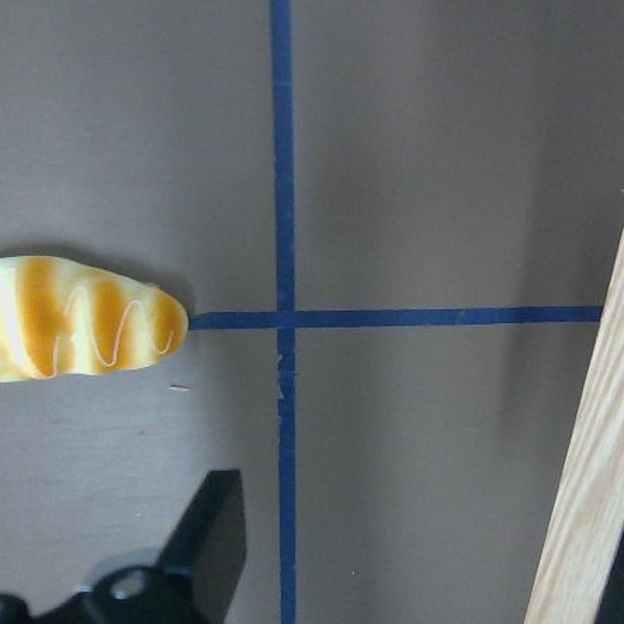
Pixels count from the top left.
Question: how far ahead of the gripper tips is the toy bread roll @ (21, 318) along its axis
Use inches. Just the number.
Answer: 5.0

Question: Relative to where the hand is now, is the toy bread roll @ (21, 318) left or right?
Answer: left

